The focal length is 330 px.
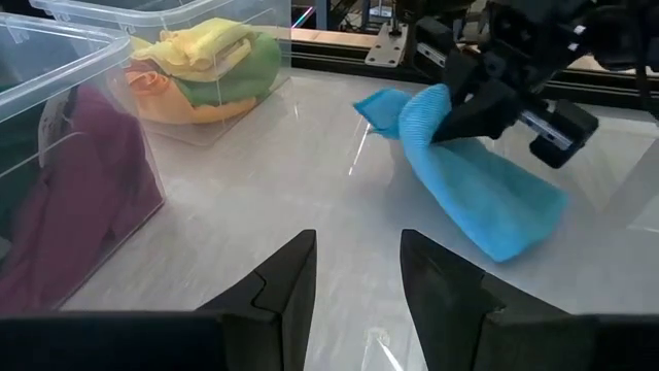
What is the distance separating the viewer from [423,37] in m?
0.307

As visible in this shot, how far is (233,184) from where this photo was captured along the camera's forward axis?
34.7 cm

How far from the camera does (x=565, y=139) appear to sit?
9.68 inches

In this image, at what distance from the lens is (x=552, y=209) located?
28.9 centimetres

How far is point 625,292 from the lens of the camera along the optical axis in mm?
253

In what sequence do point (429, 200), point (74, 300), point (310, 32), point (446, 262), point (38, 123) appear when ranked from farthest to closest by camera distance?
point (310, 32) > point (429, 200) > point (74, 300) > point (38, 123) > point (446, 262)

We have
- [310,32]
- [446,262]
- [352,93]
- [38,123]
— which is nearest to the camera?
[446,262]

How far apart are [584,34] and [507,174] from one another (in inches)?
4.70

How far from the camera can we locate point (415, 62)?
330 millimetres

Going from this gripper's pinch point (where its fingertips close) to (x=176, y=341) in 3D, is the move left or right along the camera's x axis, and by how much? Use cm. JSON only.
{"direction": "left", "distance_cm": 2.6}

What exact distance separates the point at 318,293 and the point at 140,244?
165 millimetres

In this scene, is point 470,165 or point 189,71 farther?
point 189,71

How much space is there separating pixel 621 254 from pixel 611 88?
0.992 ft

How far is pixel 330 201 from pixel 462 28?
0.307 meters

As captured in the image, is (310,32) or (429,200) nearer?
(429,200)

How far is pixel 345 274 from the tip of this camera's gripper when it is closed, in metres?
0.166

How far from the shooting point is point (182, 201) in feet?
1.081

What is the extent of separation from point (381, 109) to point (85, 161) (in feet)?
0.757

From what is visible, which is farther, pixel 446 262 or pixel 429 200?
pixel 429 200

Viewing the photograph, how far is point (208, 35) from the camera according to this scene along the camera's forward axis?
0.332 m

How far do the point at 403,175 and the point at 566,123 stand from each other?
0.501 feet

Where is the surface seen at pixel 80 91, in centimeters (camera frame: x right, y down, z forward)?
(-16.4, -6.4, 21.5)

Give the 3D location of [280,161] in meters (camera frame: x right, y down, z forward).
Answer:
(-0.058, -0.031, 0.375)

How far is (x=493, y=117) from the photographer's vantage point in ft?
0.881

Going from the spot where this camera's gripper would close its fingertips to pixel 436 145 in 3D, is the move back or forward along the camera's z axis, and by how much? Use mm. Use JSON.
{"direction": "forward", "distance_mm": 168}

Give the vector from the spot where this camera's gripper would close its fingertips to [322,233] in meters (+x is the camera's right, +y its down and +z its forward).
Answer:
(-0.018, 0.021, 0.189)

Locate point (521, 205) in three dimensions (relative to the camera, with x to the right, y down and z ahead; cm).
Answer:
(16.2, 1.4, 28.4)
